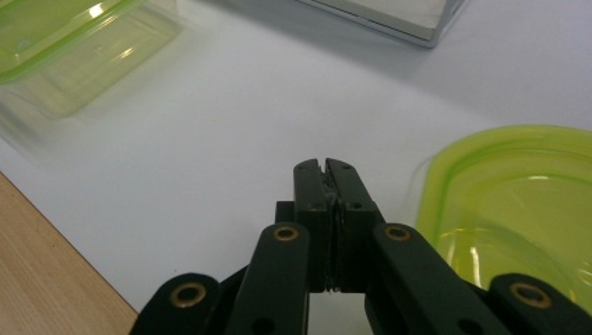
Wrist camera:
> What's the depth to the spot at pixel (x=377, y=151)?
18.7 centimeters
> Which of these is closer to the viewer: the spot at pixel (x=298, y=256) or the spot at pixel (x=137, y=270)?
the spot at pixel (x=298, y=256)
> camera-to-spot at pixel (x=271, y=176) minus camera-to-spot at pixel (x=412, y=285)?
13.1 centimeters
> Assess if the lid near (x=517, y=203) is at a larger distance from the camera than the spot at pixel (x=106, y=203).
nope
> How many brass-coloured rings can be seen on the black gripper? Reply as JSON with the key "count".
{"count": 4}
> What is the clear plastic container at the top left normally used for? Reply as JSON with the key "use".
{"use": "storing food"}
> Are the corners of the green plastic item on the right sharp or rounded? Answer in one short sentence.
Its corners are rounded.
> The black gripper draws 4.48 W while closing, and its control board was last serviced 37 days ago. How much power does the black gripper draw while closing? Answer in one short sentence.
The gripper draws 4.48 W while closing.
